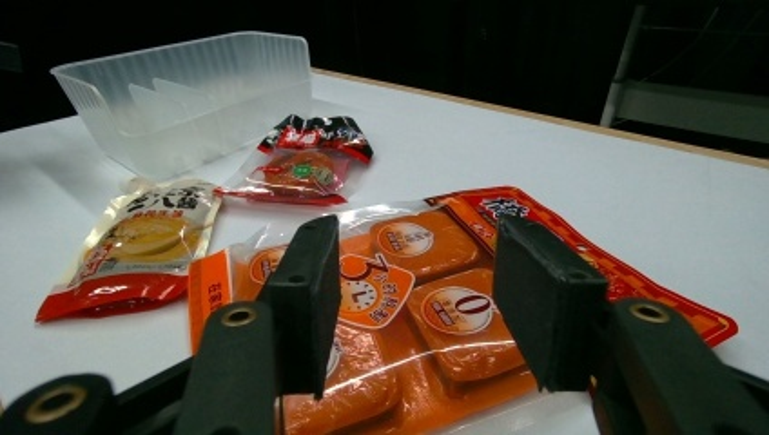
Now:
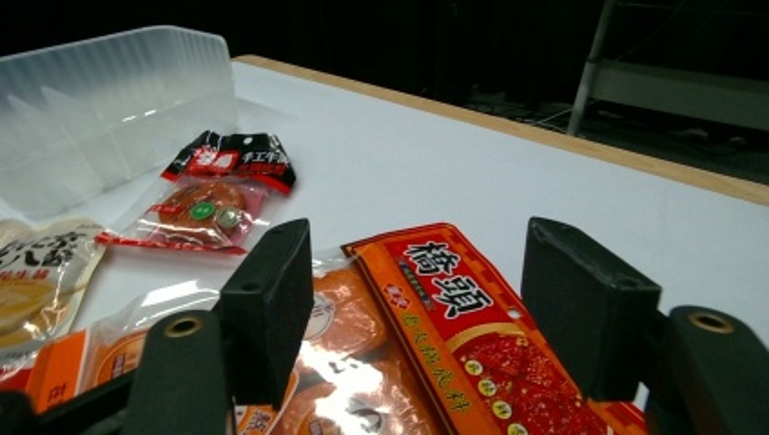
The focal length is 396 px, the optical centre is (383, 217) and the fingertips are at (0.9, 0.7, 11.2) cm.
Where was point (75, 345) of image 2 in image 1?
[218, 260]
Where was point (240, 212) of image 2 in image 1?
[332, 174]
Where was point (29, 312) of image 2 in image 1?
[175, 239]
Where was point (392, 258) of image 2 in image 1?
[471, 207]
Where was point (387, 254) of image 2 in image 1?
[466, 204]
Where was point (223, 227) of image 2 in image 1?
[321, 183]
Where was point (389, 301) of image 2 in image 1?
[476, 232]
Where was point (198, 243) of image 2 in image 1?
[301, 195]
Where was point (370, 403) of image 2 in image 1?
[478, 292]
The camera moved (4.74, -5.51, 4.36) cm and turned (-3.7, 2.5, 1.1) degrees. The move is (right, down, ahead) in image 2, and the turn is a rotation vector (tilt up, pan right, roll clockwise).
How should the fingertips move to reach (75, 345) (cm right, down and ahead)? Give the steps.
Match in image 1: (218, 260)
Lens distortion: small
Without the rotation = (218, 260) rotated by (3.7, -2.5, -1.1) degrees = (199, 238)
Disparity in x = 199 - 75 = 124 px
Pixels from centre = 199 - 383 = -184 px
Depth = (focal length · move right - pixels from centre · move ahead) / disparity = (396 · 4.74 - (-184) · 4.36) / 124 = (1877.04 - (-802.24)) / 124 = 2679.28 / 124 = 21.6 cm
Right of the camera ≈ -17.0 cm
Down from the camera ≈ 7.1 cm
Offset = (right, down, depth) - fingertips = (-17.0, 7.1, 21.6) - (0.9, 0.7, 11.2) = (-17.9, 6.4, 10.4) cm
Is that point where the fingertips would close? no
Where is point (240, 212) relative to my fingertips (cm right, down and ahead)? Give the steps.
Match in image 1: (332, 174)
Lens distortion: small
Without the rotation = (332, 174) rotated by (3.7, -2.5, -1.1) degrees = (313, 149)
Disparity in x = 313 - 240 = 73 px
Pixels from centre = 313 - 383 = -70 px
Depth = (focal length · move right - pixels from centre · move ahead) / disparity = (396 · 4.74 - (-70) · 4.36) / 73 = (1877.04 - (-305.2)) / 73 = 2182.24 / 73 = 29.9 cm
Right of the camera = (x - centre x) · depth / focal length = (240 - 383) · 29.9 / 396 = -10.8 cm
Down from the camera = (y - centre y) · depth / focal length = (212 - 217) · 29.9 / 396 = -0.4 cm
Offset = (right, down, depth) - fingertips = (-10.8, -0.4, 29.9) - (0.9, 0.7, 11.2) = (-11.7, -1.1, 18.7) cm
Is that point where the fingertips would close? no
